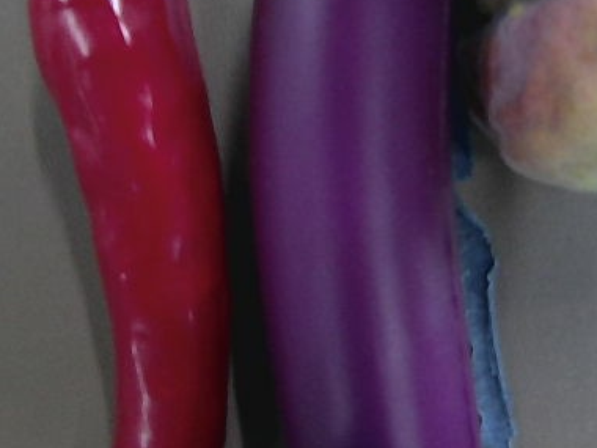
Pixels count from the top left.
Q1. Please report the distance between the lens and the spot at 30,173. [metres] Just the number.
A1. 0.177

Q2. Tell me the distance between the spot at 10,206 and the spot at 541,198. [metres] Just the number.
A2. 0.126

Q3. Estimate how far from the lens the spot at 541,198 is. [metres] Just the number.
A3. 0.174

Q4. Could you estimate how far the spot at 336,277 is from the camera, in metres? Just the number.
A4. 0.135

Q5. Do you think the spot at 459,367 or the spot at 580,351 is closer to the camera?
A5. spot at 459,367

